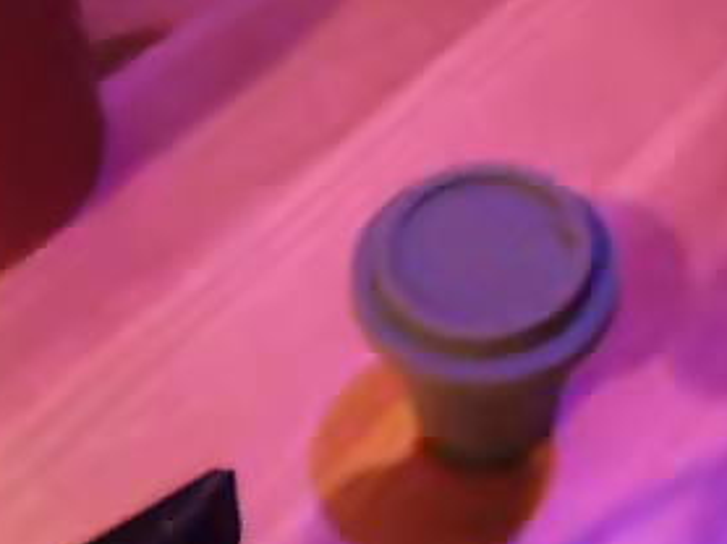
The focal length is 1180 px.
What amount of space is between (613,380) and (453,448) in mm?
30

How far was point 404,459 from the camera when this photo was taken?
7.23 inches

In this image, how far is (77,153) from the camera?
21.4 cm

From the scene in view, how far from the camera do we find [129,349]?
0.200 metres

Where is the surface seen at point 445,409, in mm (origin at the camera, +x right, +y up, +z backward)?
(11, -19, -162)

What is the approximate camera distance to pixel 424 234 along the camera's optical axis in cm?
15.8

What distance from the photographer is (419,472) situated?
18.2 cm

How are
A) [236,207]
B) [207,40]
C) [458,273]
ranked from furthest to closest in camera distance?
[207,40] → [236,207] → [458,273]

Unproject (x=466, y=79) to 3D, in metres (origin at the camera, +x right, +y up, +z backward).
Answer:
(0.020, 0.038, -0.233)

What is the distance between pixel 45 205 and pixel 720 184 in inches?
4.70

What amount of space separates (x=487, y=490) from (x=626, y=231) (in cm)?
5.6

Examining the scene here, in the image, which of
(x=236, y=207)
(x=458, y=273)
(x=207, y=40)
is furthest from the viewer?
(x=207, y=40)

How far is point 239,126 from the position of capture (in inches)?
9.00

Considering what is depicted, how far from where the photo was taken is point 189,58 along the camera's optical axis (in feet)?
0.791

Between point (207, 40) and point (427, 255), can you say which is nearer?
point (427, 255)

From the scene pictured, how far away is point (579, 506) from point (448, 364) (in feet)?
0.138

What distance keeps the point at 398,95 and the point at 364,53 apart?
0.045 feet

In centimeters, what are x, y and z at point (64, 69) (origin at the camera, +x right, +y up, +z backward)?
(-4.9, 3.4, -20.2)

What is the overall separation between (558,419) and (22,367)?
0.284 ft

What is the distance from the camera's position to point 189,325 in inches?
7.95

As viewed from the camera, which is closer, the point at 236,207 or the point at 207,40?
the point at 236,207

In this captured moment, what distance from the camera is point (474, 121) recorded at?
0.226 metres
